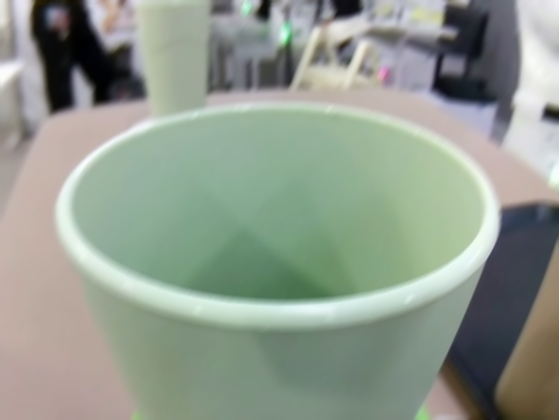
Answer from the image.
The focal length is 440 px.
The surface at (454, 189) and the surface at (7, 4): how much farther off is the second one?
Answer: 200.7 cm
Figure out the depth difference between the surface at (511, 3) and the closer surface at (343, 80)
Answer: 128.0 cm
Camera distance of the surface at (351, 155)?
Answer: 11.4 cm
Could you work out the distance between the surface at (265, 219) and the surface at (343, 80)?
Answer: 159.2 cm
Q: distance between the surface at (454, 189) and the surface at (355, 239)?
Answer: 3.6 cm
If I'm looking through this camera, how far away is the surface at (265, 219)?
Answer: 12.5 cm
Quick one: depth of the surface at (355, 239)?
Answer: 12.1 cm
